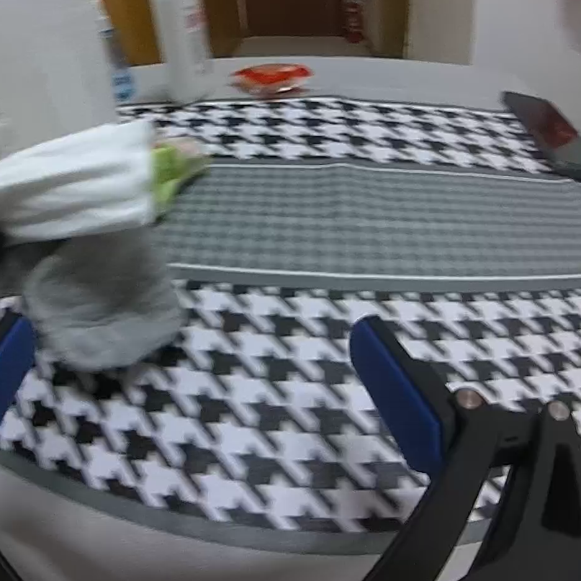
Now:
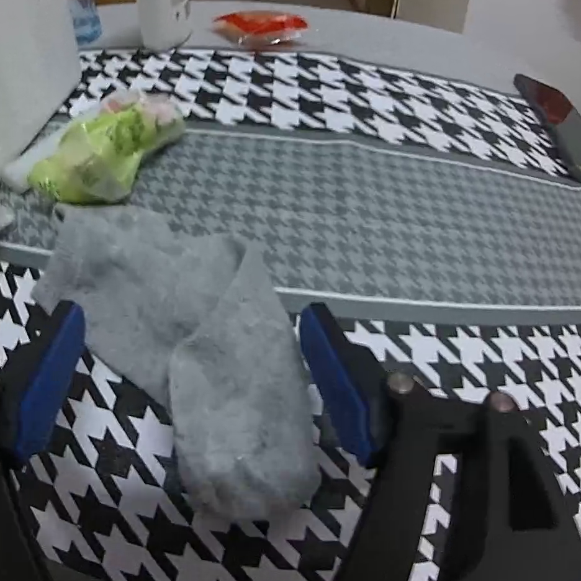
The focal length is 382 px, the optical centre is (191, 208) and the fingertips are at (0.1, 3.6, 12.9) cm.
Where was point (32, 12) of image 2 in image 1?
[82, 73]
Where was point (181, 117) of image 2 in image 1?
[206, 155]
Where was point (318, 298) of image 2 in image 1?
[315, 277]
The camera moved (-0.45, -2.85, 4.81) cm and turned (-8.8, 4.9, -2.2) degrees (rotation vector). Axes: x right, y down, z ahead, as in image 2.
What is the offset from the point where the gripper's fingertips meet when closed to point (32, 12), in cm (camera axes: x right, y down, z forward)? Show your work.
In image 1: (82, 73)
Lens distortion: too large to triangulate
Depth by eye ~ 20.9 cm
Right of the camera ~ -10.4 cm
Down from the camera ~ -12.8 cm
Offset = (right, down, depth) - fingertips = (-10.4, -12.8, 20.9) - (0.1, 3.6, 12.9) = (-10.5, -16.4, 8.0) cm
Between the fingers? no
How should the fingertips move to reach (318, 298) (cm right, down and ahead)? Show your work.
In image 1: (315, 277)
Lens distortion: small
With the camera's turn undone = (315, 277) rotated by (8.8, -4.9, 2.2) degrees = (277, 221)
Disparity in y = 221 - 298 = -77 px
Pixels from centre = 221 - 208 = 13 px
Depth = (focal length * move down - pixels from centre * move ahead) / disparity = (382 * (-2.85) - 13 * 4.81) / (-77) = (-1088.7 - 62.53) / (-77) = -1151.23 / (-77) = 15.0 cm
Right of the camera ~ 5.3 cm
Down from the camera ~ 3.7 cm
Offset = (right, down, depth) - fingertips = (5.3, 3.7, 15.0) - (0.1, 3.6, 12.9) = (5.2, 0.1, 2.1) cm
Between the fingers? no
